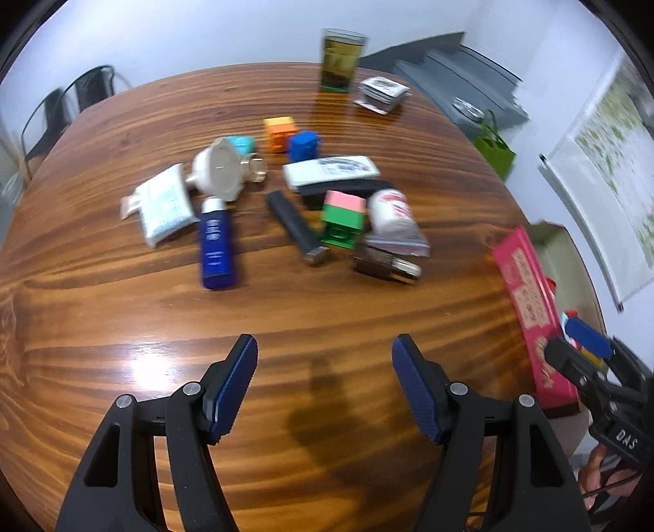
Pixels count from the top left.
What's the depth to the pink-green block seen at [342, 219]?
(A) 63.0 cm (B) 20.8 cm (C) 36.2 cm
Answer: B
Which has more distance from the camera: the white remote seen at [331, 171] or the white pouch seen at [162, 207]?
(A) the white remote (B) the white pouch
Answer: A
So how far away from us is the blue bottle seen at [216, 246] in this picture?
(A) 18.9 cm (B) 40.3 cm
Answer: A
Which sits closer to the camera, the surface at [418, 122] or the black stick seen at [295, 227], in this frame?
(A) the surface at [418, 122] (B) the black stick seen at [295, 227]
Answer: B
